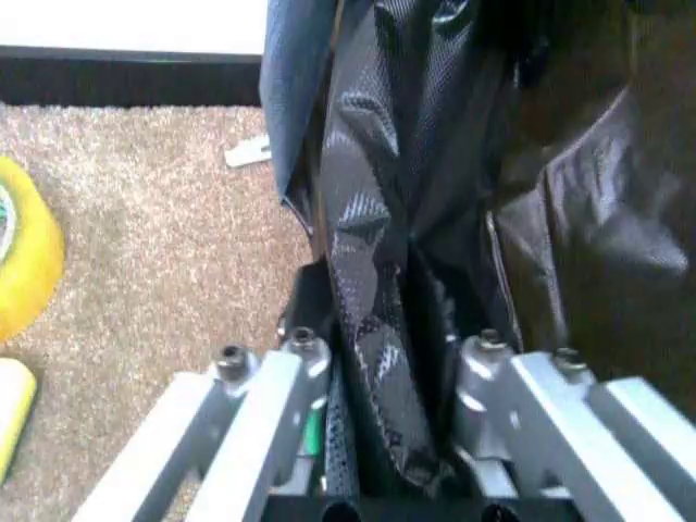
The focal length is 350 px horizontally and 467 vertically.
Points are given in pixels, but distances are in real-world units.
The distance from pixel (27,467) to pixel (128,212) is 175 millimeters.
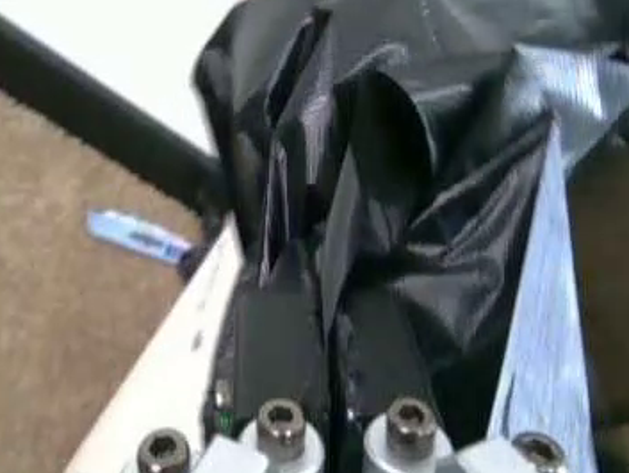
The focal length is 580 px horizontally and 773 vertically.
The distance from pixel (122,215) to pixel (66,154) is 60 millimeters.
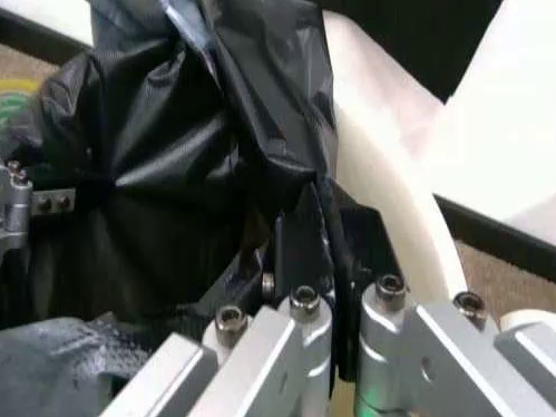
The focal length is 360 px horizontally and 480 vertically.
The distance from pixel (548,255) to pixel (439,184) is 197 millimeters.
